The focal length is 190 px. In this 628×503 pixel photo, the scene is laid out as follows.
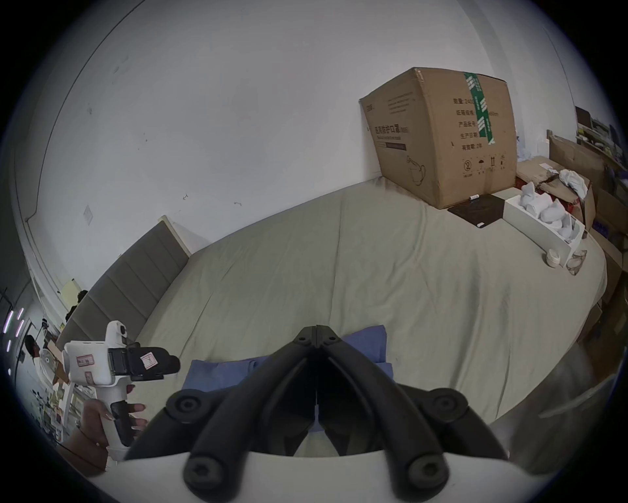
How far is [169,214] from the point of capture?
3.583 feet

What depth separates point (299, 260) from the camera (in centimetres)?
61.8

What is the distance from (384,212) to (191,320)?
83.6 centimetres

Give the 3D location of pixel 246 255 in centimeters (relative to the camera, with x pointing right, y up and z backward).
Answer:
(-30.9, -1.7, -81.1)

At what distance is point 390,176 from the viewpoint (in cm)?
94.3

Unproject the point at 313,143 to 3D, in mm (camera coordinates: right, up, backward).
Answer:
(0, 626, -958)

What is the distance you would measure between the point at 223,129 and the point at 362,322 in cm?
118.7

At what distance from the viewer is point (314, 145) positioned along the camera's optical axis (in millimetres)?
963

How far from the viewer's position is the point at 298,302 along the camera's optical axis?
462 mm

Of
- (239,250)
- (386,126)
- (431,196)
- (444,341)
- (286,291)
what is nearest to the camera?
(444,341)

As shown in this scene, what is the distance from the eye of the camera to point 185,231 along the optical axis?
118.0cm

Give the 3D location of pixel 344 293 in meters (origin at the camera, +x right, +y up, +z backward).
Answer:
(0.073, -0.100, -0.431)

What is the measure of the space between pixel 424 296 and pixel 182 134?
1.44 metres

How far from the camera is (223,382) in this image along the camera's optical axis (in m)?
0.32

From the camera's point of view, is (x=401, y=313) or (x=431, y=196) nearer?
(x=401, y=313)

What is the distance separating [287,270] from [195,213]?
3.175ft

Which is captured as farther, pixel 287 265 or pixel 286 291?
pixel 287 265

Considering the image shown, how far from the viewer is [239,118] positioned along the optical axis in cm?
83.6

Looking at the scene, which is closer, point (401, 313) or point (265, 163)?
point (401, 313)

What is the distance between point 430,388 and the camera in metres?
0.20

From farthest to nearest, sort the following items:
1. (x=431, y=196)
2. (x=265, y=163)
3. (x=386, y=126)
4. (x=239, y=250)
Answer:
1. (x=265, y=163)
2. (x=239, y=250)
3. (x=386, y=126)
4. (x=431, y=196)

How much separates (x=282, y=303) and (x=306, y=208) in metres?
0.65

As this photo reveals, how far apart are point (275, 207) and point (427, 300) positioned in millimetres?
1025
